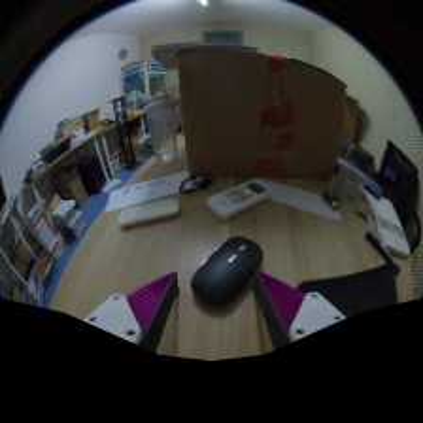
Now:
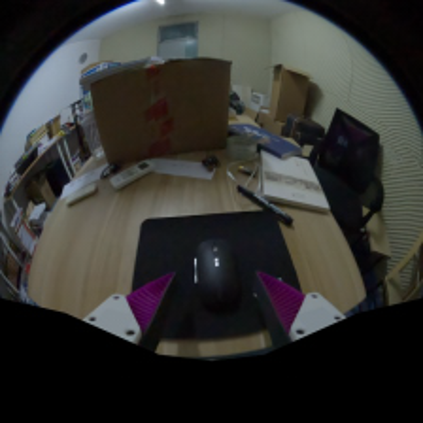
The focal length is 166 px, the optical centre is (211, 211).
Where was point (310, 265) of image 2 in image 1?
out of view
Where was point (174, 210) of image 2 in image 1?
[324, 265]
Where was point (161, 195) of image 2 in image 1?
[299, 239]
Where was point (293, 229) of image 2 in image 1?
[397, 277]
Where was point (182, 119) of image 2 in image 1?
[303, 136]
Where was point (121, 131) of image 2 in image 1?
[223, 131]
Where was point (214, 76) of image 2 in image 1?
[336, 96]
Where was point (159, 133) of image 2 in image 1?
[274, 146]
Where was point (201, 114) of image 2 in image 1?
[322, 135]
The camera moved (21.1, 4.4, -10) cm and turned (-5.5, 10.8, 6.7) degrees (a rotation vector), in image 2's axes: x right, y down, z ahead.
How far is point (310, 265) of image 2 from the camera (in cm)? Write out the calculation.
Match in image 1: out of view, so can't triangulate
Estimated depth ≈ 24.1 cm
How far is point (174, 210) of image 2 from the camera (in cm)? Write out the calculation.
Match in image 1: (324, 265)
Lens distortion: too large to triangulate
Estimated depth ≈ 32.8 cm
